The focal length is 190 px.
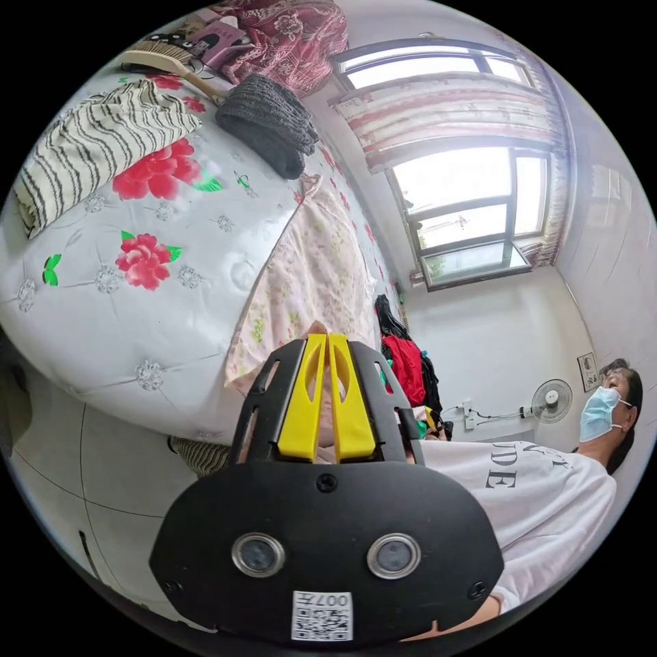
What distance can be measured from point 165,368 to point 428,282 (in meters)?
2.35

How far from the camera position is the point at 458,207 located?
1.57 m

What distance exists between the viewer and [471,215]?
1.63 metres

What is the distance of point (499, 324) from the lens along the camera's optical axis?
5.561 ft

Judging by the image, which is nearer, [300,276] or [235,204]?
[235,204]

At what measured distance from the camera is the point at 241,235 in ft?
0.98

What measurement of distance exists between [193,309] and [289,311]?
0.650 ft

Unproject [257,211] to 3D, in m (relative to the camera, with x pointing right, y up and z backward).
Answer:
(-0.153, 0.258, -0.344)

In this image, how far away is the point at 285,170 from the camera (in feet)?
1.41

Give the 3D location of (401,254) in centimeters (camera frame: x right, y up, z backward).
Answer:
(81.8, 91.2, -201.2)

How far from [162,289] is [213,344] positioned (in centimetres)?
9.6

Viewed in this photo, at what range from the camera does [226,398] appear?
0.23 m

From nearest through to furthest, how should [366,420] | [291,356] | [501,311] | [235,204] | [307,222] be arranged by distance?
[366,420] → [291,356] → [235,204] → [307,222] → [501,311]

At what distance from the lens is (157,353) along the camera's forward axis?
0.15 meters

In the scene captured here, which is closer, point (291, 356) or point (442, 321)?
point (291, 356)

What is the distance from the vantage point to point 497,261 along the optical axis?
1.84 m

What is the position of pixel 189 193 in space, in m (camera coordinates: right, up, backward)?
(-0.218, 0.219, -0.203)

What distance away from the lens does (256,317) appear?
306 mm

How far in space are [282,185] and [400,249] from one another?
184.6 centimetres

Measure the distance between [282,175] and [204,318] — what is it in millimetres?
500

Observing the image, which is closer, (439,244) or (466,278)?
(466,278)

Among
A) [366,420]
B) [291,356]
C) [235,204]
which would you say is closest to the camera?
[366,420]

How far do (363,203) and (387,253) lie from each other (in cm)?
63.8
